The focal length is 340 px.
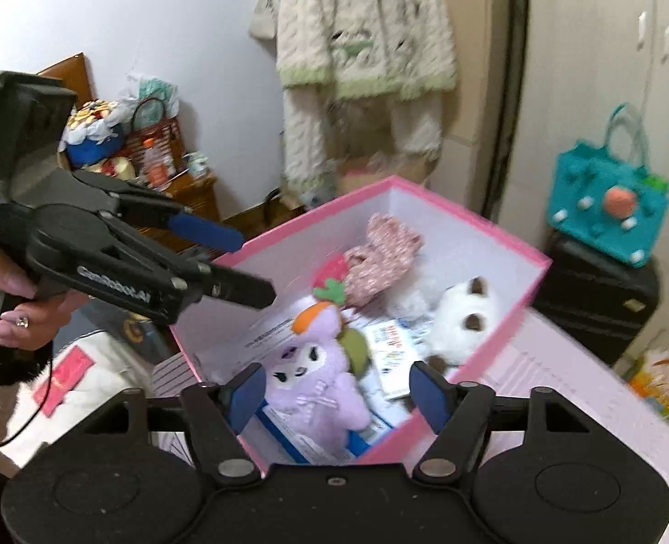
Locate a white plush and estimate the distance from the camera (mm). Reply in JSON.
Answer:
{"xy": [463, 321], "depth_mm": 280}

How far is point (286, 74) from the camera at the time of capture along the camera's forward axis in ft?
2.358

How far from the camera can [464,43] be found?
841mm

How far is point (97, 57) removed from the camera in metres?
0.785

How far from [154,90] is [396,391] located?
3.815ft

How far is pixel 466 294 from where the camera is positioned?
291 mm

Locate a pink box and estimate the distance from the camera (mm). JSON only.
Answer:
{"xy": [515, 245], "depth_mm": 285}

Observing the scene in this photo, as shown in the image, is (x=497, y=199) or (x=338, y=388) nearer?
(x=338, y=388)

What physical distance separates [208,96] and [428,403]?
1.373m

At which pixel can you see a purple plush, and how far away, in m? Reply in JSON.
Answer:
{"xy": [316, 383], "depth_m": 0.251}

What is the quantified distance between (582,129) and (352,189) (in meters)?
0.721

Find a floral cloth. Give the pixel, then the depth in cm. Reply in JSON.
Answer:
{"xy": [383, 255], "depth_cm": 31.1}

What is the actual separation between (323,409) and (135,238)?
0.174 metres

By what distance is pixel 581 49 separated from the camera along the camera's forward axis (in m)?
0.538

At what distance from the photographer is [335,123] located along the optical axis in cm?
137.0

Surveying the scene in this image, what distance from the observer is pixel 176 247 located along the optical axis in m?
1.018

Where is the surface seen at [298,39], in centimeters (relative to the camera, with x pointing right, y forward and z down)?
(-8.5, 66.7, -54.9)

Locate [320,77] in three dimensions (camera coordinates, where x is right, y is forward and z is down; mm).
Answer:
(-33, 723, -466)

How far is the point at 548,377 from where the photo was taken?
11.53 inches

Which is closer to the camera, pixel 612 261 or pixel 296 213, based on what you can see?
pixel 612 261

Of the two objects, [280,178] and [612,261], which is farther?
[280,178]
